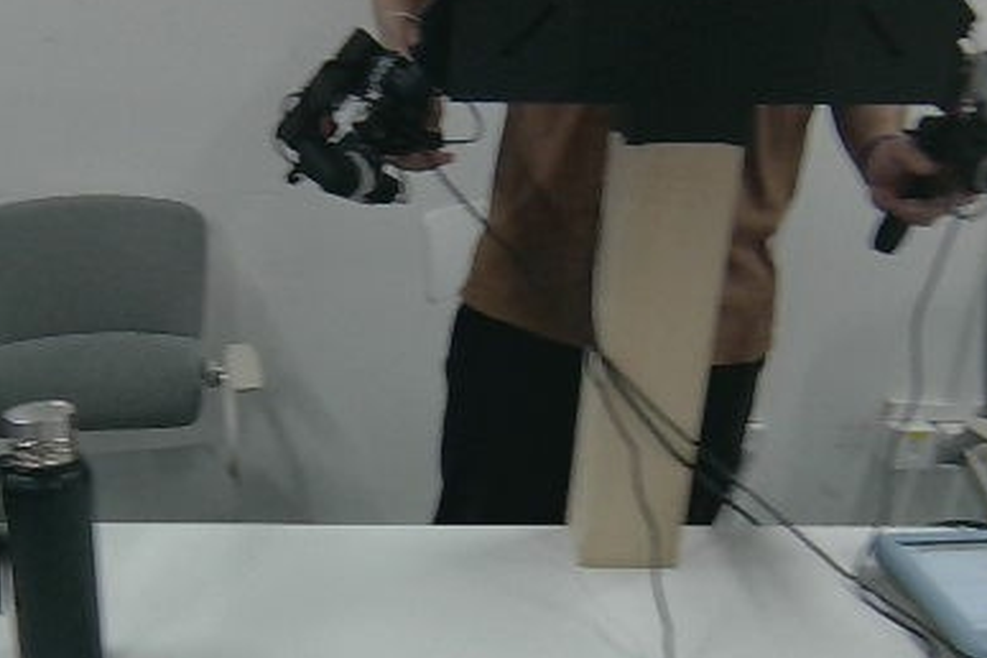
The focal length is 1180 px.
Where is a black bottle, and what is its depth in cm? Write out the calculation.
Location: (54, 547)
Edges: (6, 547), (93, 540)
Span in the image = sqrt((93 - 6)^2 + (547 - 540)^2) = 87 px
True span: about 5.9 cm
Depth = focal length * true span / span in the image = 1180 * 5.9 / 87 = 80.0 cm
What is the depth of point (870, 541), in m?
1.050
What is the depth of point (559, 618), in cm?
96.0
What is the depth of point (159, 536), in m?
1.067
